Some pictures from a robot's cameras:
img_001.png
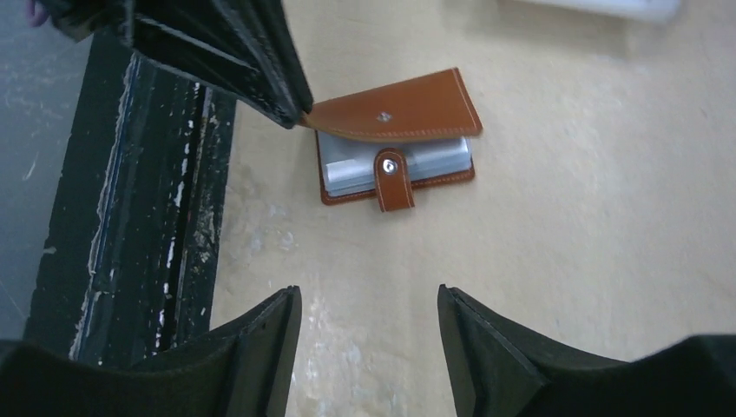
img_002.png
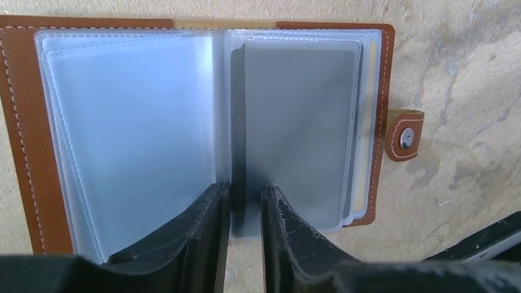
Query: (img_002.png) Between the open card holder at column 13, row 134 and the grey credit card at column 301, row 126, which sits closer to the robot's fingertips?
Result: The grey credit card.
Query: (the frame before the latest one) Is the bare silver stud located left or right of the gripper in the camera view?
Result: Right.
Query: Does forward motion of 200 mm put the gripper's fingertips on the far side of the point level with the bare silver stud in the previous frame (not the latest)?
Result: Yes.
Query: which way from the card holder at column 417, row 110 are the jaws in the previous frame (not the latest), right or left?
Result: Left.
